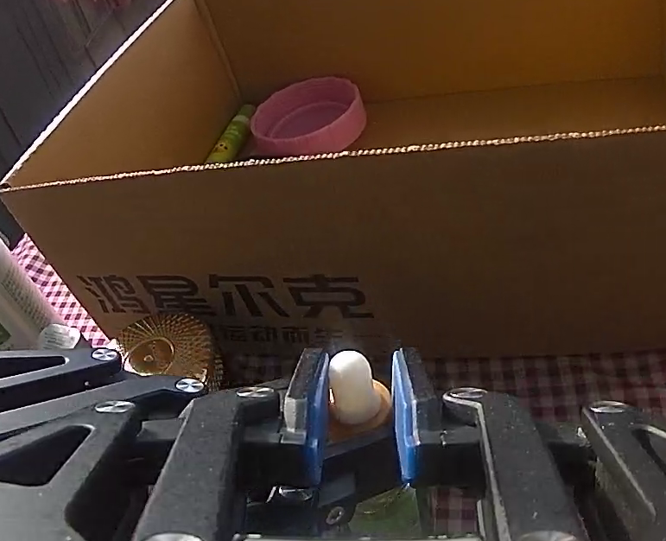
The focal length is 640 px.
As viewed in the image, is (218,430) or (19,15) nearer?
(218,430)

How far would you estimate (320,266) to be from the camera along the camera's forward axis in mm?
225

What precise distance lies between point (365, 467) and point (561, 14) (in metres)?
0.291

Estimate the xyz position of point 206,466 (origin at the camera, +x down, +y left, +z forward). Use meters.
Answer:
(0.025, 0.016, 0.078)

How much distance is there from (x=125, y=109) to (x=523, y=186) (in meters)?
0.221

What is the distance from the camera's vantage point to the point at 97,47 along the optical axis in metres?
1.632

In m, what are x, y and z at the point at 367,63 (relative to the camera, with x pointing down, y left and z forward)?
(-0.125, -0.021, 0.379)

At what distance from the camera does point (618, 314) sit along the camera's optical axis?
0.209 metres

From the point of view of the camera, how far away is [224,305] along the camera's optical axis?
0.258 m

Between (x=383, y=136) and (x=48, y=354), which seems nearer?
(x=48, y=354)

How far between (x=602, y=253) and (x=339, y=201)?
84 millimetres

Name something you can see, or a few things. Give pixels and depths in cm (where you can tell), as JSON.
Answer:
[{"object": "box", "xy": [540, 242], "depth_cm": 19.2}, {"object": "green tube", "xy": [229, 138], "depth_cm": 39.2}, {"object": "gold coaster", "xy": [168, 352], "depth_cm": 24.1}, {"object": "white dropper bulb", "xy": [354, 386], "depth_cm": 13.4}, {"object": "pink bowl", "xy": [311, 117]}]

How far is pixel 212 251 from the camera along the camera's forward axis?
233 millimetres

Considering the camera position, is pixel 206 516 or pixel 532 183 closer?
pixel 206 516

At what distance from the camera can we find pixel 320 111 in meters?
0.394

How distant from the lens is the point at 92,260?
25.9 centimetres

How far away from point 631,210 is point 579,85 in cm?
20.5

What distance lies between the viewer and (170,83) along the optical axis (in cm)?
35.1
